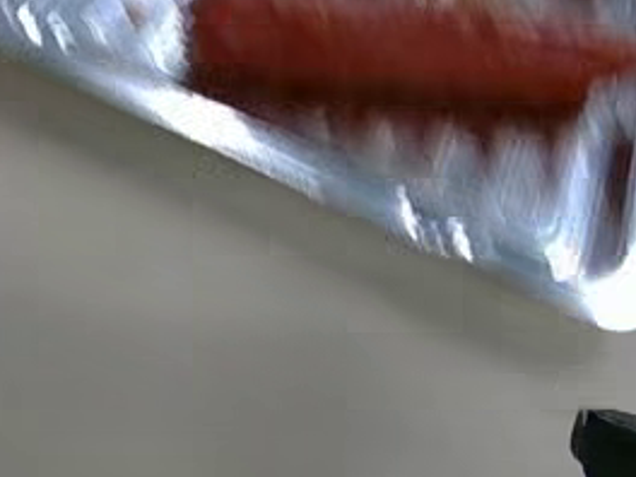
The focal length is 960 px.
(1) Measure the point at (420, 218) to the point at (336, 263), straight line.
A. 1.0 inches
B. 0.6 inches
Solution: A
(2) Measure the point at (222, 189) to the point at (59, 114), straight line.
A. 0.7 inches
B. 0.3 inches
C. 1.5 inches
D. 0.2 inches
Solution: C
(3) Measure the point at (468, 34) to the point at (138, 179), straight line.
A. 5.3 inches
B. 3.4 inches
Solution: B
